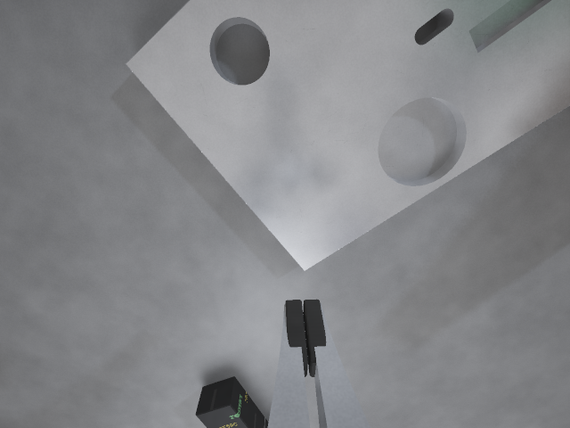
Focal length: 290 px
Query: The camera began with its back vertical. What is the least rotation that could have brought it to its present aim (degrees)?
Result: 66 deg
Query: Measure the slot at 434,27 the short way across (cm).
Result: 0.8 centimeters
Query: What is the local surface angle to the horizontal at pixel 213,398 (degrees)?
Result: 90 deg
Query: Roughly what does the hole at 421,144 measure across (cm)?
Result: 5.0 centimeters
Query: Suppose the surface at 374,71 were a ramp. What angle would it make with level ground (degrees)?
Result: 0 deg
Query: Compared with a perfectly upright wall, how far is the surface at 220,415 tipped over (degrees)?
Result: 90 deg
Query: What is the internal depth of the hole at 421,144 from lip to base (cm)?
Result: 1.0 centimeters
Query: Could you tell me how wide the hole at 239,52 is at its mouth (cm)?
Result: 3.0 centimeters
